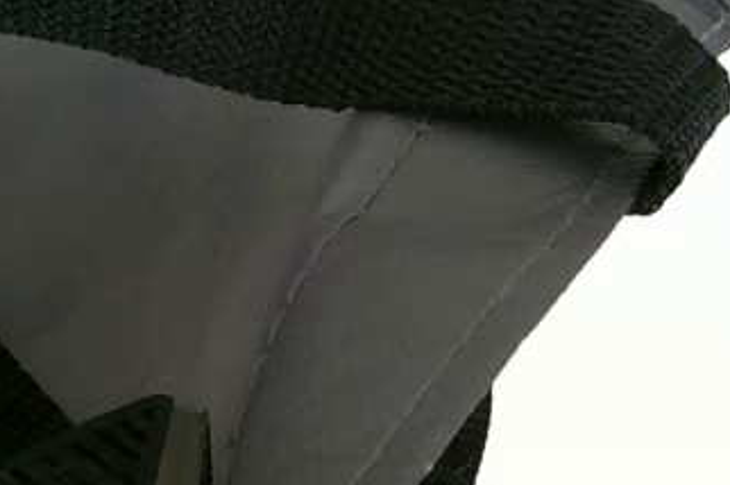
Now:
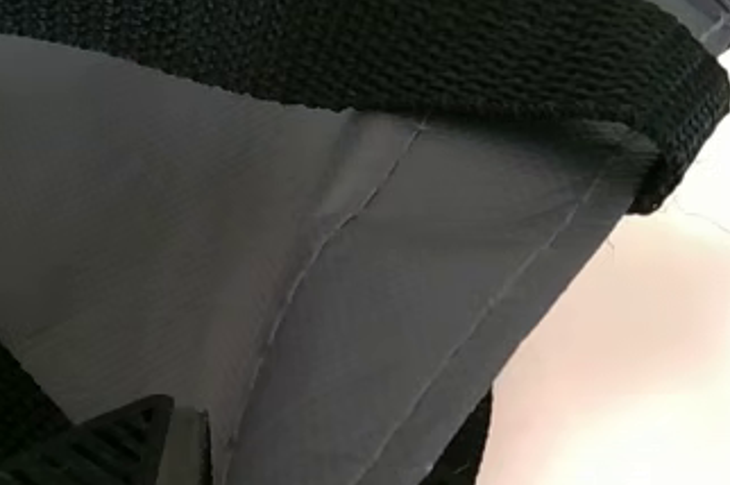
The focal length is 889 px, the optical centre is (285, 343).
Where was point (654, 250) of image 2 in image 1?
[653, 251]
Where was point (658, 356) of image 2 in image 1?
[656, 357]
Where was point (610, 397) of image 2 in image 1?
[609, 398]
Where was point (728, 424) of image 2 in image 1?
[727, 425]
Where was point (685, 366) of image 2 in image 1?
[684, 366]
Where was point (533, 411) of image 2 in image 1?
[532, 411]
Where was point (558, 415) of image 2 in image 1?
[557, 416]
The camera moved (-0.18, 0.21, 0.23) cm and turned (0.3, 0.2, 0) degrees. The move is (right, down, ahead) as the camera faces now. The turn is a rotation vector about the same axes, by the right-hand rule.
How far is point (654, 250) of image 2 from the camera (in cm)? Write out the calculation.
Same point in image 1: (653, 251)
Lens distortion: small
Corrected for the turn = (653, 251) rotated by (-0.3, -0.2, 0) degrees = (649, 256)
Parallax in y = 256 − 250 = 6 px, too small to triangulate
Depth ≈ 42.1 cm
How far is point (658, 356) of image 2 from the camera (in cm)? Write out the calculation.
Same point in image 1: (656, 357)
Lens distortion: small
Corrected for the turn = (656, 357) rotated by (-0.3, -0.2, 0) degrees = (652, 362)
Parallax in x = 652 − 658 = -6 px, too small to triangulate
Depth ≈ 41.4 cm
